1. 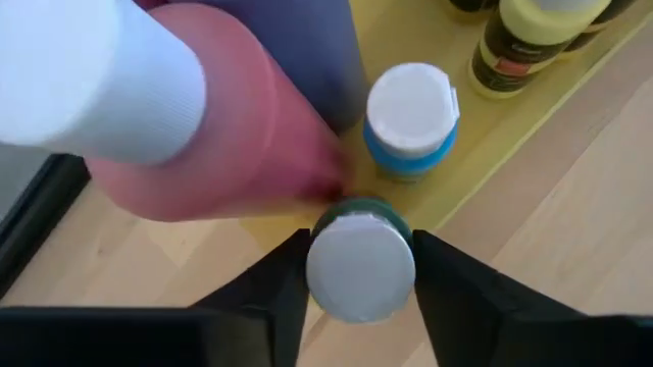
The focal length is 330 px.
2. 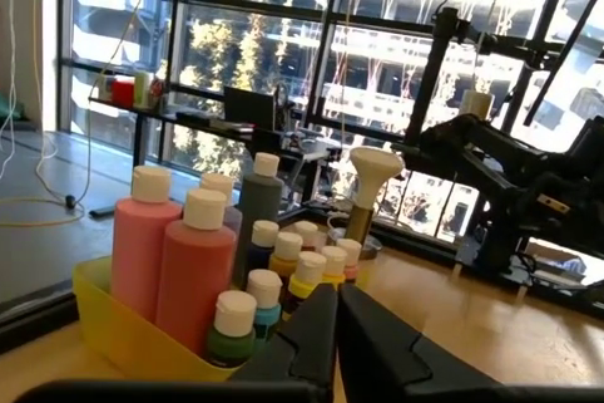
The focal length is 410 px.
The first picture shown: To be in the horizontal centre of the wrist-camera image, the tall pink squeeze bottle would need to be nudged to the right.
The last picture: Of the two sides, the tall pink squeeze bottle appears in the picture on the left.
